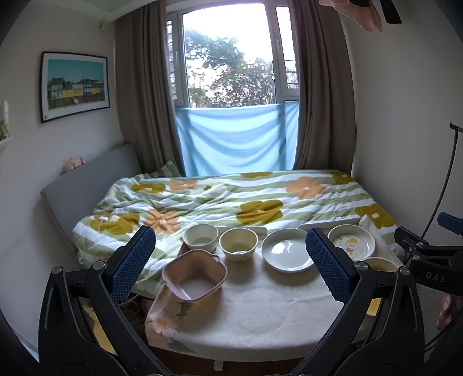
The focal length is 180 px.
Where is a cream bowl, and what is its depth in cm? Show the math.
Pixel: (238, 243)
Opposite edges: (218, 244), (257, 244)
Size in the image = 257 - 218 = 39 px
Actual size ≈ 11.8 cm
Distance from the camera = focal length * actual size / size in the image = 180 * 11.8 / 39 = 54.5 cm
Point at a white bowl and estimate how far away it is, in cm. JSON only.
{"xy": [200, 237], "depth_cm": 60.4}
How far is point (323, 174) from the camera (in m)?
1.387
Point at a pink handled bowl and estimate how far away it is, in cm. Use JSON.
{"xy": [194, 275], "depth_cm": 46.4}
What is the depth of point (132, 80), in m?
1.316
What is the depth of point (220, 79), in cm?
148.8
